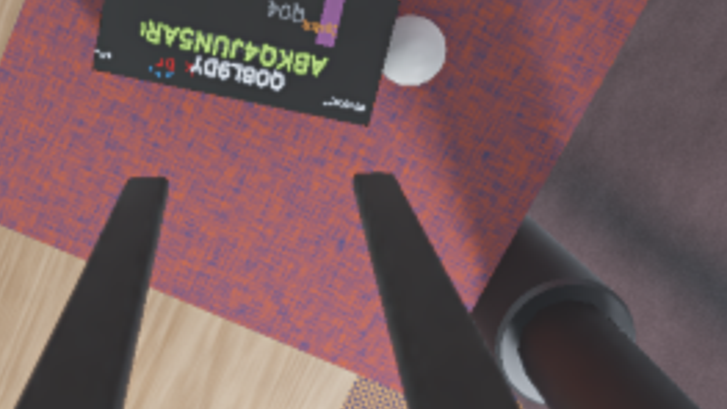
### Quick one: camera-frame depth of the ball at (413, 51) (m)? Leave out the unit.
0.383

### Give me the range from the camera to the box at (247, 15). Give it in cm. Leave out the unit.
33.5

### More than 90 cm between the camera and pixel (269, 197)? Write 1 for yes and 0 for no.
0

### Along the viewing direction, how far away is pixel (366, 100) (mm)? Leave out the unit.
360

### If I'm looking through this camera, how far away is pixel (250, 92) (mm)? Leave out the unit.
349

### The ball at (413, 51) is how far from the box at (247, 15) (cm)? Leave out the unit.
9.7

